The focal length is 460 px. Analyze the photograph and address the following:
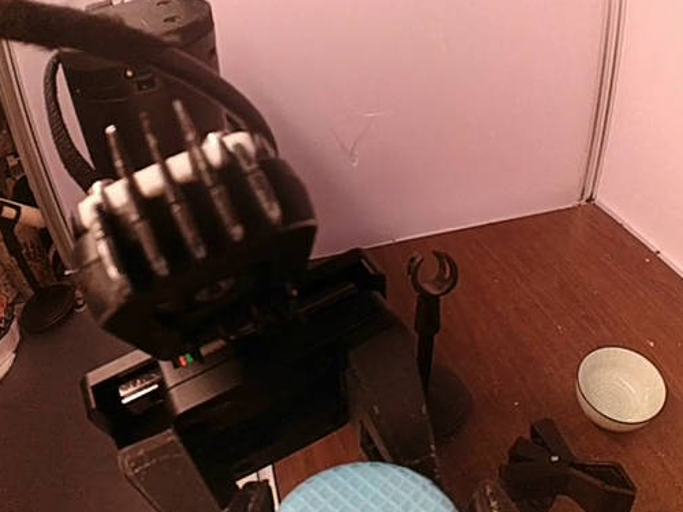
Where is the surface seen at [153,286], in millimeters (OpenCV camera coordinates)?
(-24, 4, 56)

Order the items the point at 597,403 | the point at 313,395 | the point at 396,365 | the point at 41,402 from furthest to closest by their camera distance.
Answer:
the point at 41,402 > the point at 597,403 > the point at 313,395 > the point at 396,365

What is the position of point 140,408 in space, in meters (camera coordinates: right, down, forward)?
(-0.059, 0.044, 0.122)

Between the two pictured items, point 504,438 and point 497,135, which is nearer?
point 504,438

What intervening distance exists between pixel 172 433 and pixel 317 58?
0.64m

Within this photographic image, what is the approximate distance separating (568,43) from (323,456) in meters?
0.79

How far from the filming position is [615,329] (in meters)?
0.58

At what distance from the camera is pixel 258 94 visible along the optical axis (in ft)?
2.16

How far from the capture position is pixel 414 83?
70.5 cm

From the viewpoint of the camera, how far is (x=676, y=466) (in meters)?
0.39

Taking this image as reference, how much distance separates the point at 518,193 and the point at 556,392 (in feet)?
1.57

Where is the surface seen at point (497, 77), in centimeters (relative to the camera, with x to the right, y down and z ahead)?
(26.7, -30.9, 72.7)

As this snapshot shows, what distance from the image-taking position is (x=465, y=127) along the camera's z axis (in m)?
0.77

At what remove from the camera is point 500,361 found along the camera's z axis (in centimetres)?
56.0

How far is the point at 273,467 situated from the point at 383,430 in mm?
400

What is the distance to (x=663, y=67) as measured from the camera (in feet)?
2.05

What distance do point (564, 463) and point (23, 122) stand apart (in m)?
0.76

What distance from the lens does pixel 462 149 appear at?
792 millimetres

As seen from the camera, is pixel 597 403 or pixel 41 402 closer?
pixel 597 403

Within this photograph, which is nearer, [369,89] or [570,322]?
[570,322]

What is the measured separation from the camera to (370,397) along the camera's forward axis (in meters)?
0.12

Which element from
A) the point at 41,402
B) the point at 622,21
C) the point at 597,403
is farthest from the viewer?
the point at 622,21

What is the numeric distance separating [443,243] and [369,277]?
0.66 metres
